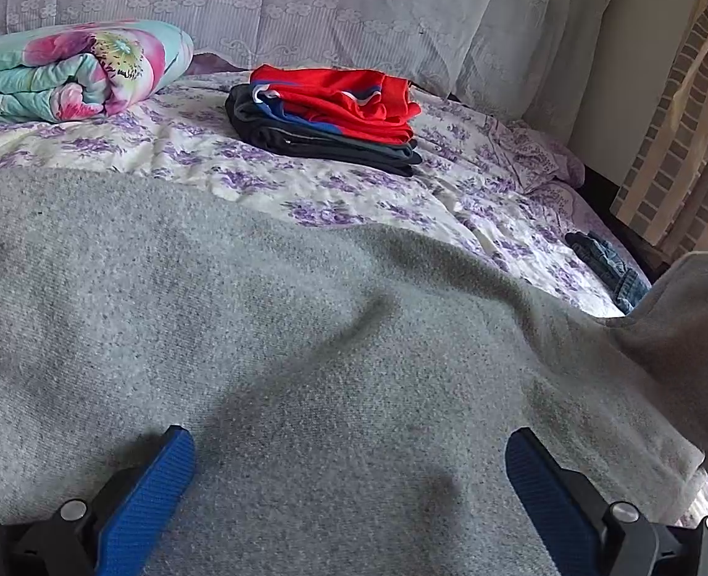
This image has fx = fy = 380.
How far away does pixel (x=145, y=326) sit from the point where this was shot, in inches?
4.2 inches
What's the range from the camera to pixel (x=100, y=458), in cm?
7.9 centimetres
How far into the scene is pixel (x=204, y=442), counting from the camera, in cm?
10.0 centimetres
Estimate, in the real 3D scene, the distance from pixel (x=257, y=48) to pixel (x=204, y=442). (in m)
0.832 metres
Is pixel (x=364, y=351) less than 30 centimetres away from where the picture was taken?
yes
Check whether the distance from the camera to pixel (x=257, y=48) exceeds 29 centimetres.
yes
